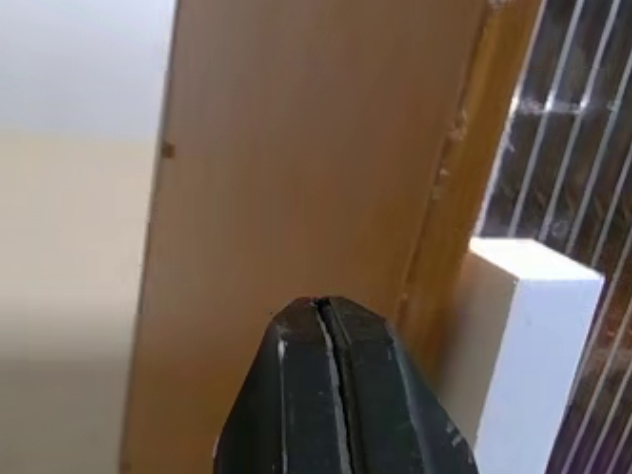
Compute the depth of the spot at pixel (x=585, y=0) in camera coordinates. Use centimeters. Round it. 12 centimeters.
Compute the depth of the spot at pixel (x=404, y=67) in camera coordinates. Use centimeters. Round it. 12 centimeters.
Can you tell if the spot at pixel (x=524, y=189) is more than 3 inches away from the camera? Yes.
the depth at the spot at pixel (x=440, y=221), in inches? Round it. 4 inches.
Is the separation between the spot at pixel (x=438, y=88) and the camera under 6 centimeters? No.
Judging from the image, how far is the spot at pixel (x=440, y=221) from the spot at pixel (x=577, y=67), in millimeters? 37 millimeters.
